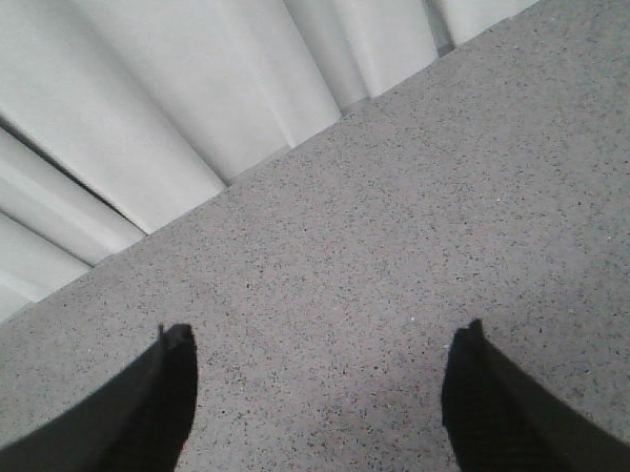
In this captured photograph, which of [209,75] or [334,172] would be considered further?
[334,172]

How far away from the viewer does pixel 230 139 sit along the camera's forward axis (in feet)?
1.87

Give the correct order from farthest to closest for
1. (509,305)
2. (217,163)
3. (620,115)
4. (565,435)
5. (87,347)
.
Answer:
1. (217,163)
2. (87,347)
3. (620,115)
4. (509,305)
5. (565,435)

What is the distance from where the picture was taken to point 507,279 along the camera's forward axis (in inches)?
17.17

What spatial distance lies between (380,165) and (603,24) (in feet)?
0.91

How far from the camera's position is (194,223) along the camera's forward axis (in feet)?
1.89

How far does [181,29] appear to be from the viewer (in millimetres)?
453

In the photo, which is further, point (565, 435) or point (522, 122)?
point (522, 122)

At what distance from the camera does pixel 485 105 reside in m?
0.53

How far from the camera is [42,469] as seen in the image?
0.212 ft

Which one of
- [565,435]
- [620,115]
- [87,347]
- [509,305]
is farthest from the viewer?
[87,347]

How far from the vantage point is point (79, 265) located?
0.58 m

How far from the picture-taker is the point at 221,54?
475 millimetres

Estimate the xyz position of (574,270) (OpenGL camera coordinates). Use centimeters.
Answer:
(21.1, -2.8, -42.2)

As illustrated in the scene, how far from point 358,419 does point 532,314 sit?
0.16 meters

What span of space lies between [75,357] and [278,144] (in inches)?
12.06

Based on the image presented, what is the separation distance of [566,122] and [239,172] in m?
0.35

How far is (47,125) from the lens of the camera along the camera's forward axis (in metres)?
0.44

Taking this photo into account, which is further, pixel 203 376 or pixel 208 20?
pixel 203 376

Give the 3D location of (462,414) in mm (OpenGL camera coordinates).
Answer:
(29, -35, -104)

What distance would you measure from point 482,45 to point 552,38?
72mm

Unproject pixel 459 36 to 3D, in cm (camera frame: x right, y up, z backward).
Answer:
(16.5, 22.9, -58.5)

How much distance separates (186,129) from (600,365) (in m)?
0.43
